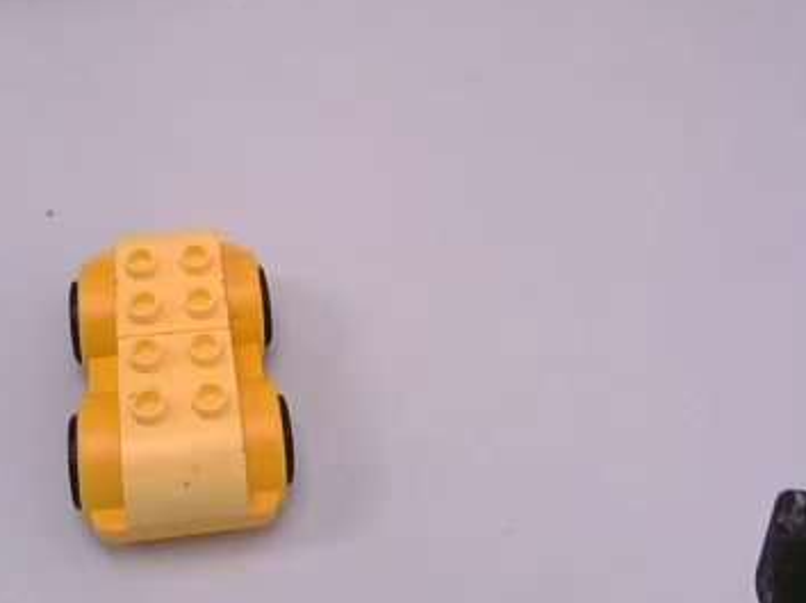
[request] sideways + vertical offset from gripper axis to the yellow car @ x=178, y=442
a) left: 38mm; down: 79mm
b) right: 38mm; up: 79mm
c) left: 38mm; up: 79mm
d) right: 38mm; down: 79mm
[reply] a)
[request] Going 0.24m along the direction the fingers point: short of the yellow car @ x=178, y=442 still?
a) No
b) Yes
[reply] a)
